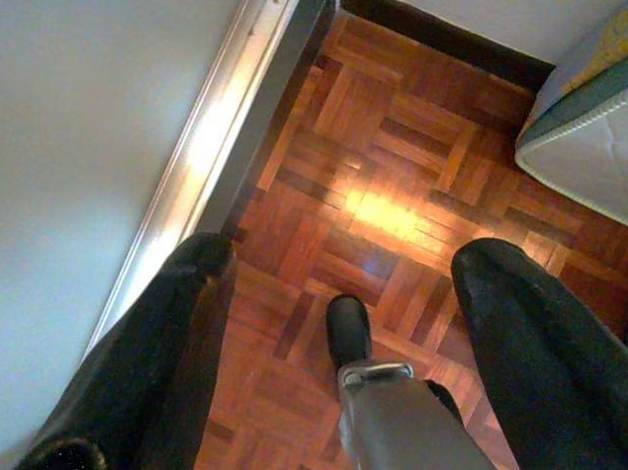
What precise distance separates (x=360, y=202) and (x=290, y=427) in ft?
1.283

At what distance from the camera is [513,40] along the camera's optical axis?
1.865 ft

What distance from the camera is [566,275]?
2.145 ft

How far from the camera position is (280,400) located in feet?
2.200

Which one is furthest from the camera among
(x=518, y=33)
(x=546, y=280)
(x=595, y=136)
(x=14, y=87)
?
(x=518, y=33)

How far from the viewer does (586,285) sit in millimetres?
652

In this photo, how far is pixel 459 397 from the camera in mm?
661

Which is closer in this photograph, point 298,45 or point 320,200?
point 298,45

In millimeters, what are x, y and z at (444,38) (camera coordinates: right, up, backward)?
(208, 315, -638)

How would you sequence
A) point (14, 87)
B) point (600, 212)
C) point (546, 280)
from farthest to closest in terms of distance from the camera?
1. point (600, 212)
2. point (14, 87)
3. point (546, 280)

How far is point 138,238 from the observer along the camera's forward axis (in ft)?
1.712

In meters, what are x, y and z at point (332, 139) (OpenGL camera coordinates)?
(0.031, 0.160, -0.677)

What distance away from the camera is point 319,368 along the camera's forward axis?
0.669 meters

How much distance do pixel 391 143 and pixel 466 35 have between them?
195 mm

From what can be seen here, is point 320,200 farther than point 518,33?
Yes

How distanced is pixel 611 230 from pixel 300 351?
0.545 m

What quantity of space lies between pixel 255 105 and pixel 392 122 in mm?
238

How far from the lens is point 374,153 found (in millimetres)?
673

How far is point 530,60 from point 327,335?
1.720 feet

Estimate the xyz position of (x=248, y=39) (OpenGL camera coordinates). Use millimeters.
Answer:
(-88, 265, -542)

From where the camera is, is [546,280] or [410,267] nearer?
[546,280]

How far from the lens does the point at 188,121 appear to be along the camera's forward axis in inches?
20.25

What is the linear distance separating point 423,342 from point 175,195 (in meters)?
0.450
